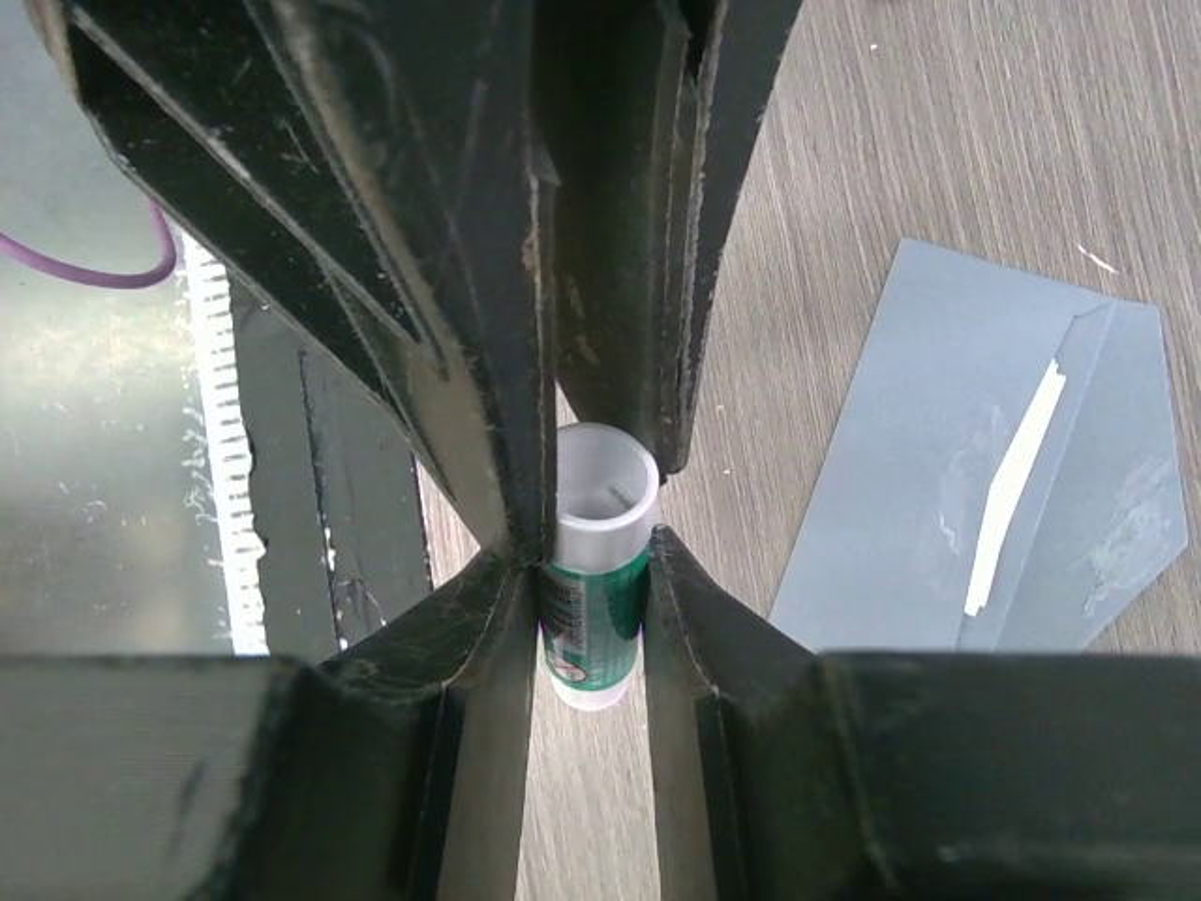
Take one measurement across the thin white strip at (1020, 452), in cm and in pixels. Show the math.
True size ~ 13.5 cm
Endpoints: (964, 611), (1054, 360)
Apparent size = sqrt((1054 - 964)**2 + (611 - 360)**2) = 267 px
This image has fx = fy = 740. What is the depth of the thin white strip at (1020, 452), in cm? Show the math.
Distance = focal length * true size / apparent size = 740 * 13.5 / 267 = 37.4 cm
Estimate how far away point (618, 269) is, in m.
0.10
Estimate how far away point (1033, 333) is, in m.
0.37
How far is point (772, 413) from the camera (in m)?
0.39
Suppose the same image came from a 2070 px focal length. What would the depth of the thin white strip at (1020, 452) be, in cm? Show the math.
Distance = focal length * true size / apparent size = 2070 * 13.5 / 267 = 104.7 cm
